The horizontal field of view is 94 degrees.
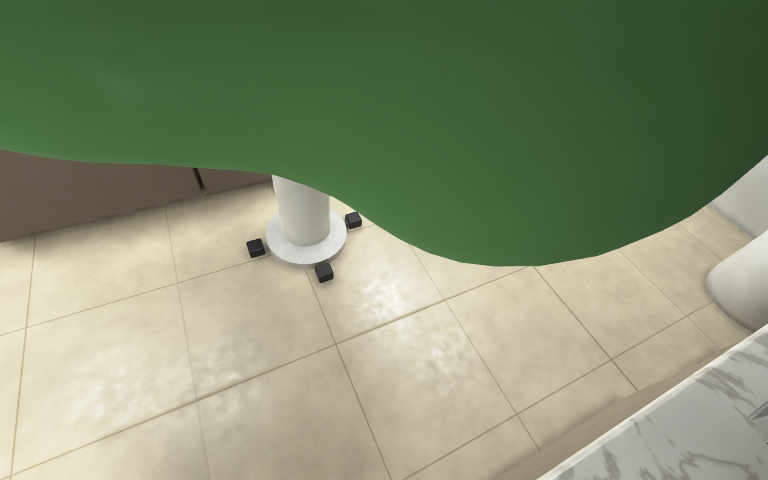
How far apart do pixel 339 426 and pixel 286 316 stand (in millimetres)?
553

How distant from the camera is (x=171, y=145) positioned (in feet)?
0.476

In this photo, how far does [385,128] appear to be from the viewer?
0.450 feet

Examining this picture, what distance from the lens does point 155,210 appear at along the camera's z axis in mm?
2048

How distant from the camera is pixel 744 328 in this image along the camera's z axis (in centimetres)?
195.8

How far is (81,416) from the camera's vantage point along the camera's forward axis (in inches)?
54.87

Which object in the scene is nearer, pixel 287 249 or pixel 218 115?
pixel 218 115

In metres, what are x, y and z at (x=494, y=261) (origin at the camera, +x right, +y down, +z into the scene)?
(0.063, 0.012, 0.206)

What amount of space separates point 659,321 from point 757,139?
227.0 centimetres

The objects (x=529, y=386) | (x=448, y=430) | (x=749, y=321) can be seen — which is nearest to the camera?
(x=448, y=430)

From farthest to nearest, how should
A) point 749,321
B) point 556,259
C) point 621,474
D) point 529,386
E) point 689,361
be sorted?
point 749,321, point 689,361, point 529,386, point 621,474, point 556,259

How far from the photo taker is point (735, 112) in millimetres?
128

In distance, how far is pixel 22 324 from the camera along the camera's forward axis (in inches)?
62.39

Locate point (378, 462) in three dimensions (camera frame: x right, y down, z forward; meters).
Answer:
(-0.021, 0.860, 1.399)

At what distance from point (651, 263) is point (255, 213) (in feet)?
7.810

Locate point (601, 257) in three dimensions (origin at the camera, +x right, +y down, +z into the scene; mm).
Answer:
(1304, 105, 2170)

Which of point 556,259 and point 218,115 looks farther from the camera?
point 556,259

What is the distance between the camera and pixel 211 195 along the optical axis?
216.0 centimetres

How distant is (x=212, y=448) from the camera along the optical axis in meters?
1.372

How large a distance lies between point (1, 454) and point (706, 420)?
84.65 inches

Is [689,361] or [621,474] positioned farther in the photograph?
[689,361]

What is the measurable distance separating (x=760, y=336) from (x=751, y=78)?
1.164 meters

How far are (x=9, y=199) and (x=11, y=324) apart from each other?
21.84 inches
